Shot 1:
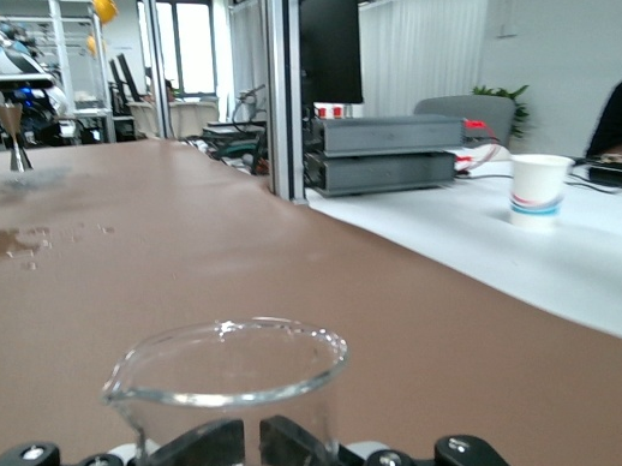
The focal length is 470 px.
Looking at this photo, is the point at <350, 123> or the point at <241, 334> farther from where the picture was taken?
The point at <350, 123>.
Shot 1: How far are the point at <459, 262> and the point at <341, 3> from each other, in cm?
73.0 cm.
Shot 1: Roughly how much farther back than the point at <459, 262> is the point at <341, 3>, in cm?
50.5 cm.
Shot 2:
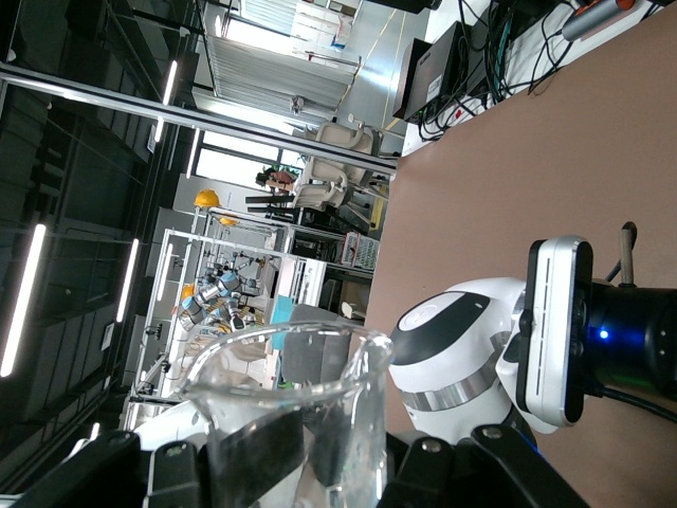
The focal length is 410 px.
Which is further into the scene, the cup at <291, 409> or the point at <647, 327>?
The point at <647, 327>.
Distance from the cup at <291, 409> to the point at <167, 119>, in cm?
123.4 cm.
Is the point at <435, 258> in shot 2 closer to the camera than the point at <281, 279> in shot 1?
No.
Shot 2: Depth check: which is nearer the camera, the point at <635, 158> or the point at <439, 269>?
The point at <635, 158>.
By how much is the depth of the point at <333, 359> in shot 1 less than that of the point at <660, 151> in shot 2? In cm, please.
30.2 cm.
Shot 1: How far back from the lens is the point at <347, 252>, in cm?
49.3 cm.
